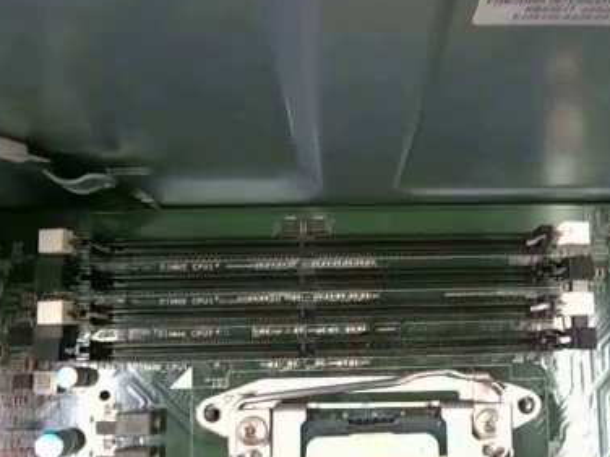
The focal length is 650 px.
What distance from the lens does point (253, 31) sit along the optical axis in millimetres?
111

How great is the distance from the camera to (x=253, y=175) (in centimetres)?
18.8

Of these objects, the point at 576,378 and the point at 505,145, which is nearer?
the point at 505,145

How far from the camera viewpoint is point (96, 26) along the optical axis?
112mm

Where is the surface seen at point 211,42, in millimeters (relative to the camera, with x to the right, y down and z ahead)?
(-15, -31, 115)

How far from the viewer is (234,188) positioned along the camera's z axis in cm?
19.8

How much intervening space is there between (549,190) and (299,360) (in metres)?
0.092

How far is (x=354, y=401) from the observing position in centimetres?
18.5

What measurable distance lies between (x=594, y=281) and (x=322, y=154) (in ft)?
0.316

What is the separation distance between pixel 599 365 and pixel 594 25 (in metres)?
0.121

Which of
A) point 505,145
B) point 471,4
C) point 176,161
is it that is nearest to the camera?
point 471,4

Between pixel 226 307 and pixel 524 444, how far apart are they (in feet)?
0.325

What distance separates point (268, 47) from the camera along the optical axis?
0.116 metres

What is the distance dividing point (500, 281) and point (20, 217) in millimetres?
148

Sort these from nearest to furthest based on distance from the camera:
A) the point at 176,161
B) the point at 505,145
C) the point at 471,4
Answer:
the point at 471,4
the point at 505,145
the point at 176,161

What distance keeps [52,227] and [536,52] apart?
0.499ft

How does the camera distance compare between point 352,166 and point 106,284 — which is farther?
point 106,284

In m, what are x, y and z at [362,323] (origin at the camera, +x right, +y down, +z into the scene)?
(0.018, 0.029, 0.192)

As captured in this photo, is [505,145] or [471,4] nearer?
[471,4]

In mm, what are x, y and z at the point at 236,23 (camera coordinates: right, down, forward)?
(-11, -33, 109)

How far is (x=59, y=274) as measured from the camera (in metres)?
0.186

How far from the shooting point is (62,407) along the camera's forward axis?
0.633 feet

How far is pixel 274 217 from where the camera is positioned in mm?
202
